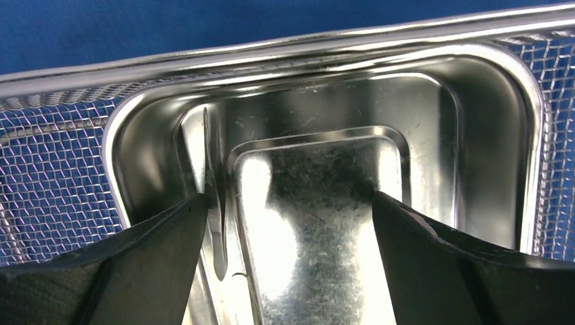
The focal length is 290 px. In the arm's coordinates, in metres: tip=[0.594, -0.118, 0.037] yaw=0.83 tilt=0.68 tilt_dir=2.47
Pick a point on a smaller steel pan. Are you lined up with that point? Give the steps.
Smaller steel pan: pixel (420, 135)
Spot straight below the gripper: (288, 199)
Offset right in the image ≈ 0.064 m
Offset up in the image ≈ 0.034 m
Image right, in the arm's axes = (cos(yaw), sin(yaw)) = (cos(0.83), sin(0.83)) = (0.675, 0.738)
Image up, in the arm's axes = (-sin(yaw), cos(yaw)) = (-0.738, 0.675)
Move = offset right × image right + offset up × image up = 0.064 × (0.675, 0.738) + 0.034 × (-0.738, 0.675) = (0.018, 0.070) m
Goal = tip + move = (0.594, -0.118) + (0.018, 0.070) = (0.612, -0.048) m
Distance to move = √(0.018² + 0.070²) = 0.072 m
Lined up (within 0.02 m)? 0.072 ≥ 0.02, so no
